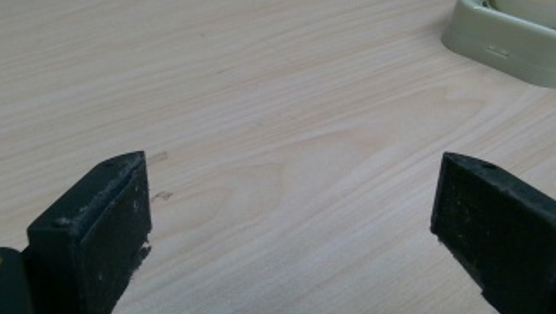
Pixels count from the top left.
What is the distance between point (72, 290) and point (235, 205), measured point to point? Measure in centimetres. Format: JSON Answer: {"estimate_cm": 11.3}
Estimate the true distance between point (421, 138) and point (38, 0). Measure in centimetres. Format: JSON Answer: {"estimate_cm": 33.9}
Give me the range from the camera to point (395, 239). Measure in centimetres. Format: JSON Answer: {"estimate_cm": 16.6}
Where along the depth axis is point (170, 271), counting from the camera? Measure in centimetres. Format: JSON Answer: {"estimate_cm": 15.3}
Estimate the distance between the camera and point (38, 0). Measure in centimetres. Format: JSON Answer: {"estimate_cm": 31.8}
What's the camera's distance to point (235, 205)? Measure in centimetres. Format: JSON Answer: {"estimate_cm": 17.6}
What's the distance from my viewpoint to point (421, 138)? Measure in centimetres. Format: JSON Answer: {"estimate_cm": 20.9}
